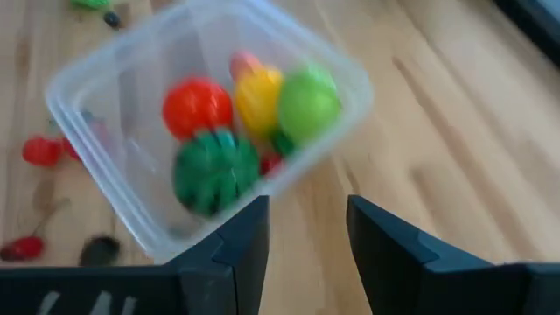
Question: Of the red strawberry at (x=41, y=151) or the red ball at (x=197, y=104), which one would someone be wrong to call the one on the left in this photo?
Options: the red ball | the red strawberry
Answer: the red ball

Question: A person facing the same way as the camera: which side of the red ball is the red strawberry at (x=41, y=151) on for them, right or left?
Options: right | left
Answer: left

